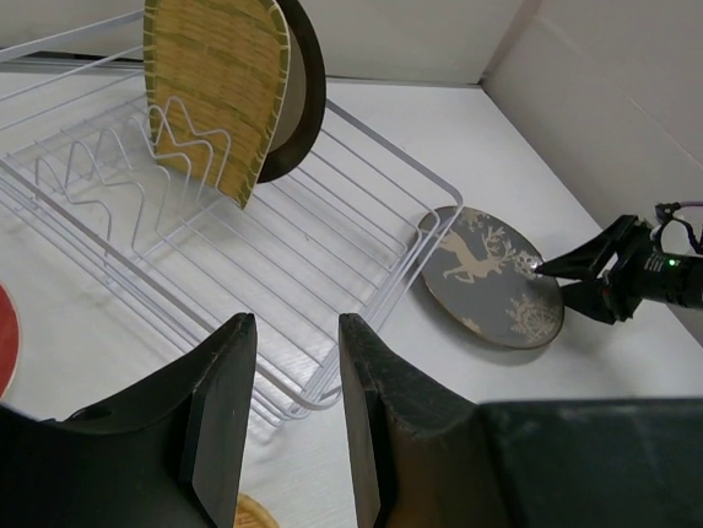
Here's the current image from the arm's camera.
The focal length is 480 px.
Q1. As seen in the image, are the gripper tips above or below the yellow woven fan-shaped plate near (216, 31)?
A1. below

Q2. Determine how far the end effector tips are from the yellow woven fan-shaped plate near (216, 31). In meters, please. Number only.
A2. 0.39

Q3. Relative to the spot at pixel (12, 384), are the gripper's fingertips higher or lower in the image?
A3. higher

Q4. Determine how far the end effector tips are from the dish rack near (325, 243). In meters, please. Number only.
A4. 0.42

